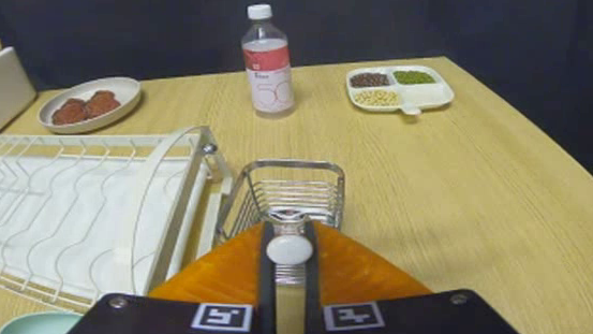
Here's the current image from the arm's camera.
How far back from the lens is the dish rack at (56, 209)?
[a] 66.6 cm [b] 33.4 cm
b
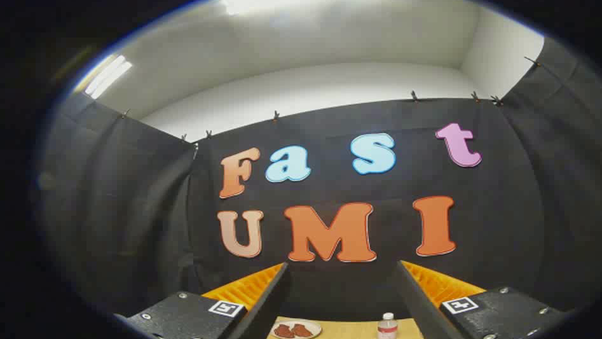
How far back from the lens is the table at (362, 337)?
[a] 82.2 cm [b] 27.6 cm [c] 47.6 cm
c
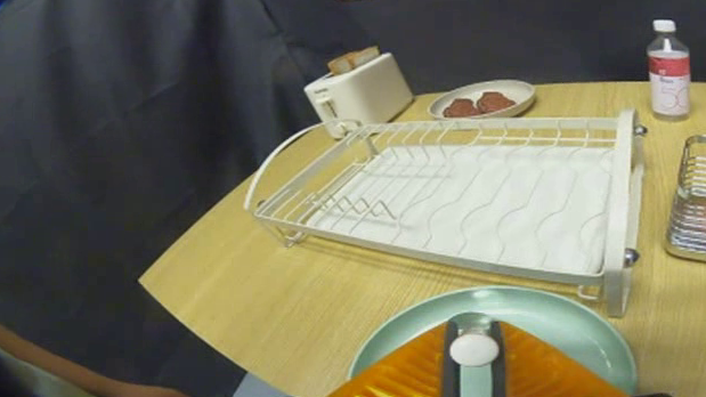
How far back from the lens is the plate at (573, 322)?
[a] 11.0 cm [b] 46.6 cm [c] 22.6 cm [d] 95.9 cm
c
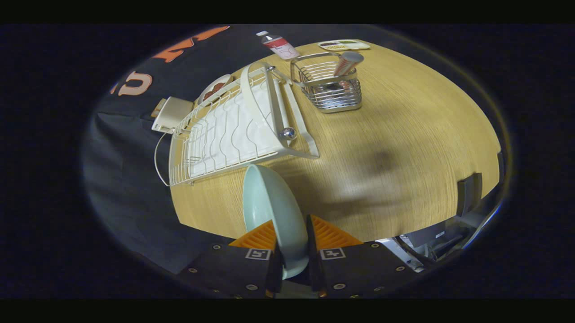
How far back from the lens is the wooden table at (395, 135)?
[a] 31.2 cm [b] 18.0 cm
b
